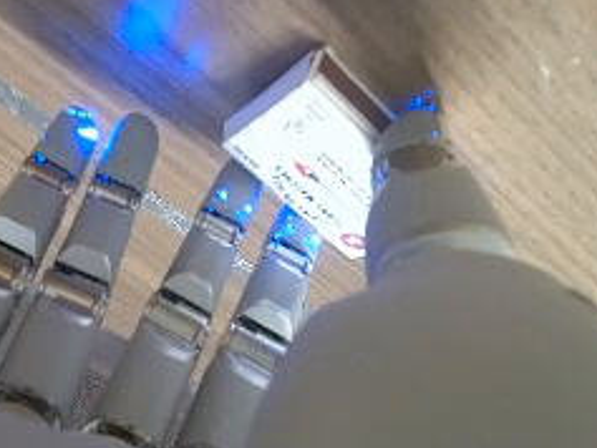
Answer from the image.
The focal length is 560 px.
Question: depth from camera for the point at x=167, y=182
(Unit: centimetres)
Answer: about 22.0 centimetres

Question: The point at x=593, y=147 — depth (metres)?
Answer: about 0.143 metres

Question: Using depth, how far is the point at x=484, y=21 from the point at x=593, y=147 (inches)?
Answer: about 1.5 inches

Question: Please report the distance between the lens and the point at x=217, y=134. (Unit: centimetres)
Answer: about 18.3 centimetres

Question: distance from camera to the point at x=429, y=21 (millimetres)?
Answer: about 129 millimetres

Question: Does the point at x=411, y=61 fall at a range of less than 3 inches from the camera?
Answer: no

